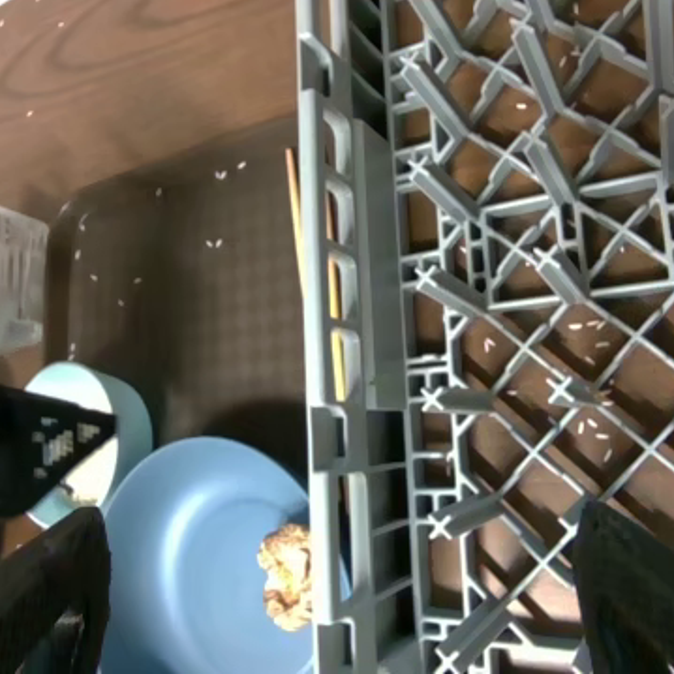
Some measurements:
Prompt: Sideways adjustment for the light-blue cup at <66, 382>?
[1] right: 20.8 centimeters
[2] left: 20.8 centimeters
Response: 2

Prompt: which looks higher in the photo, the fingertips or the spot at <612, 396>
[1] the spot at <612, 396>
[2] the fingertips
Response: 1

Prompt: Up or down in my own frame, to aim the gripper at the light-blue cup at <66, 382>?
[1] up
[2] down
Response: 2

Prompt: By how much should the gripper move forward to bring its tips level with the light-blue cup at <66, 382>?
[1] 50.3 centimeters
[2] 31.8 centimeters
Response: 2

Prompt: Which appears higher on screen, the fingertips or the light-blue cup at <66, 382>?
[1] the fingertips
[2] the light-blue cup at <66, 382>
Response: 2

